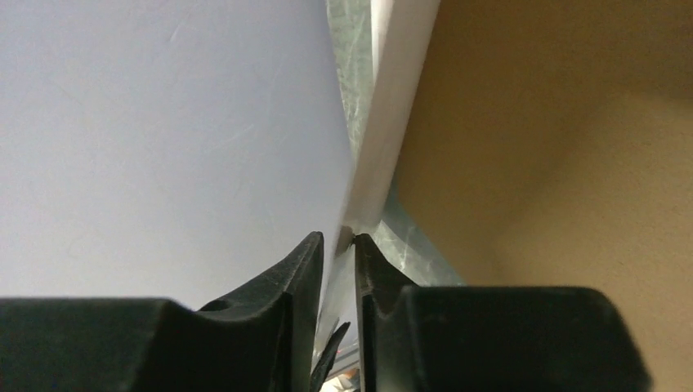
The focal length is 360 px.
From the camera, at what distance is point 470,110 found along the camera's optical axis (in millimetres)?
233

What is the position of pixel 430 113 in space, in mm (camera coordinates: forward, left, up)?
(281, -61, 65)

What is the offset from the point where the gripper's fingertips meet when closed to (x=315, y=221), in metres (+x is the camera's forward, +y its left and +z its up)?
(0.433, 0.055, -0.026)

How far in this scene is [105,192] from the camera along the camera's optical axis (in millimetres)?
438

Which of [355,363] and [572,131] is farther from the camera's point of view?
[355,363]

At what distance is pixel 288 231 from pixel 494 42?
0.44m

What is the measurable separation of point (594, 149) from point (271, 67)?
38.1 centimetres

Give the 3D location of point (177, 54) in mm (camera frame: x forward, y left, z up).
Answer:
(401, 200, 160)

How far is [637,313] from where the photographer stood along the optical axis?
0.17m

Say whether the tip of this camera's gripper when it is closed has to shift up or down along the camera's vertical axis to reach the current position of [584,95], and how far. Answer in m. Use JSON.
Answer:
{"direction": "up", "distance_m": 0.062}

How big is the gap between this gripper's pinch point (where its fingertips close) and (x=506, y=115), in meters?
0.13

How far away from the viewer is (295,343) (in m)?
0.07

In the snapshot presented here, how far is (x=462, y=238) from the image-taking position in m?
0.30

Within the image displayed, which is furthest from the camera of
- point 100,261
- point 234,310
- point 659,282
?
point 100,261

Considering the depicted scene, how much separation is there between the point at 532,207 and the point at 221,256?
0.46 metres

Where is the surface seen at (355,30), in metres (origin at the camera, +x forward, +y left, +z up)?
(0.361, -0.002, 0.168)

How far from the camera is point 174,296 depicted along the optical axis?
54.1cm

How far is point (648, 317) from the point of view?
0.16m

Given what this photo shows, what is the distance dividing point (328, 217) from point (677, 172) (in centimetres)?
48.7

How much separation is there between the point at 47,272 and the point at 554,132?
23.02 inches

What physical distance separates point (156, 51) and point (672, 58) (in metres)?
0.44

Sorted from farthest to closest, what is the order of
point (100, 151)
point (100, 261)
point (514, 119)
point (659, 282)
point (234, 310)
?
point (100, 261) → point (100, 151) → point (514, 119) → point (659, 282) → point (234, 310)

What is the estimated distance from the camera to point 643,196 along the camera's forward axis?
0.483 feet

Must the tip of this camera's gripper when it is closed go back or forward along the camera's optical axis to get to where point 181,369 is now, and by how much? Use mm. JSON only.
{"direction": "back", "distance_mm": 115}

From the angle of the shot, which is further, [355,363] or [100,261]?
[355,363]

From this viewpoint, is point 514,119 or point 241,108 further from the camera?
point 241,108

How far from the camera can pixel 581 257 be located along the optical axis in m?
0.19
